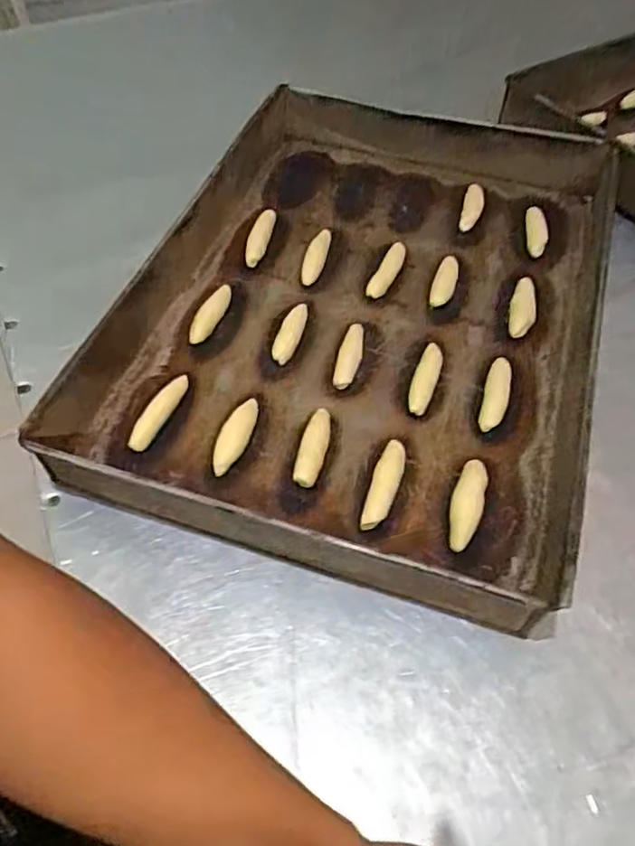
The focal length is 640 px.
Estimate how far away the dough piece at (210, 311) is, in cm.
56.2
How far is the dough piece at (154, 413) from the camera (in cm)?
49.8
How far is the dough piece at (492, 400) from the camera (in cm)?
50.9
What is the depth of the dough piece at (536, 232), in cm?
62.5
